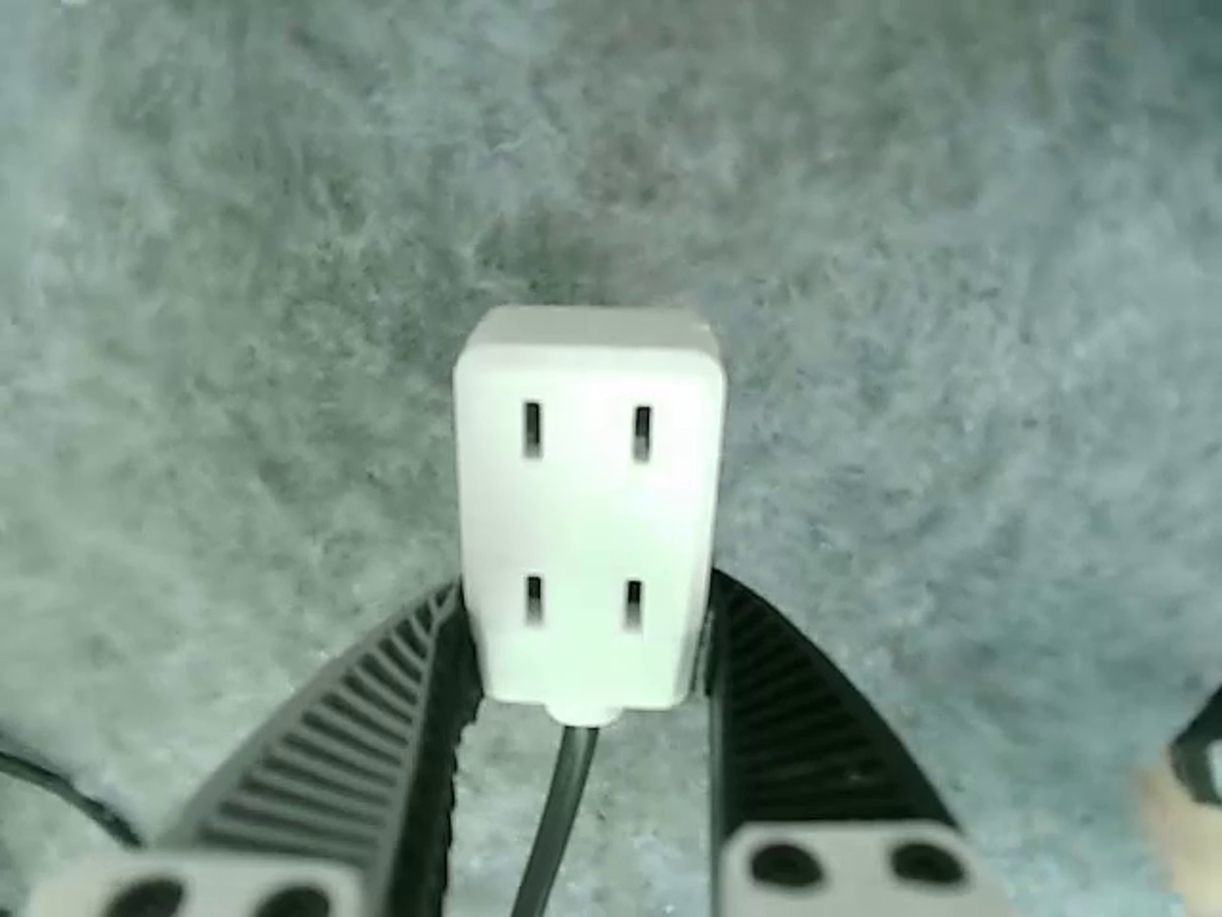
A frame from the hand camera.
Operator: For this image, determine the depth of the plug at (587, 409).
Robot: 9.9 cm
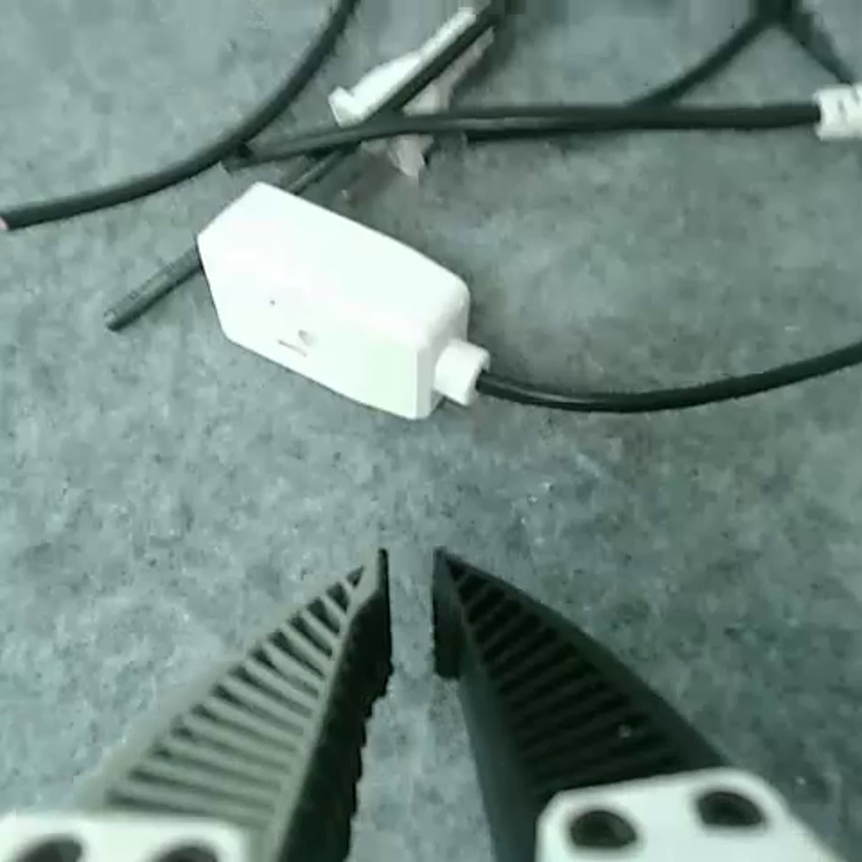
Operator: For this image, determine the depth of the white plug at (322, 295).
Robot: 14.4 cm
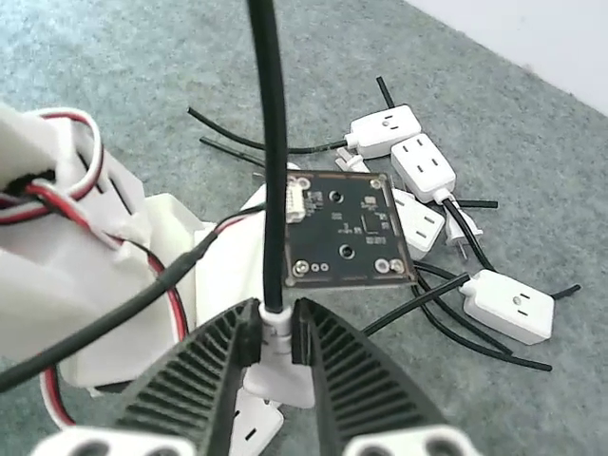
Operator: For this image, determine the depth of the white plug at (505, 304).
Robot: 25.5 cm
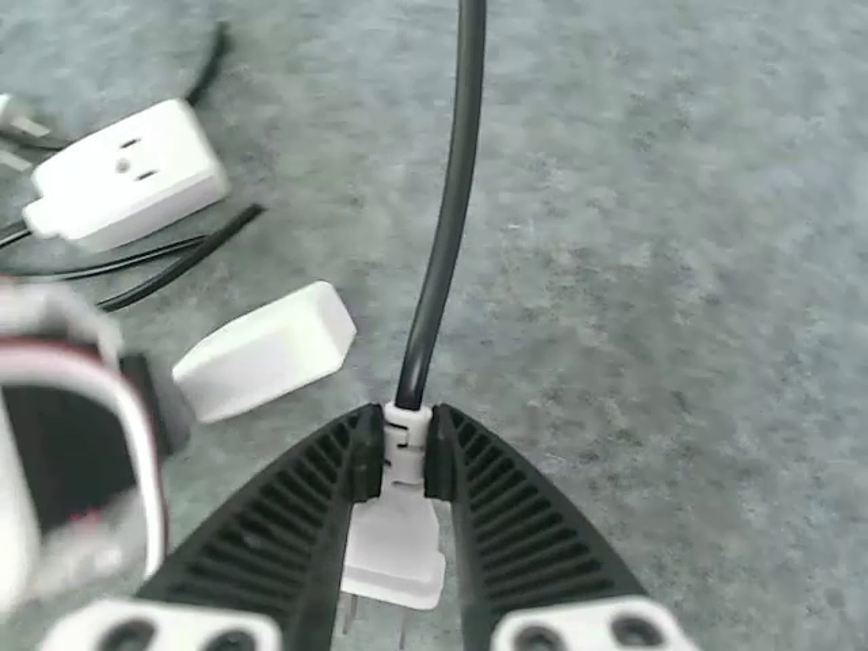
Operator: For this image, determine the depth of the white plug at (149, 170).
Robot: 18.9 cm
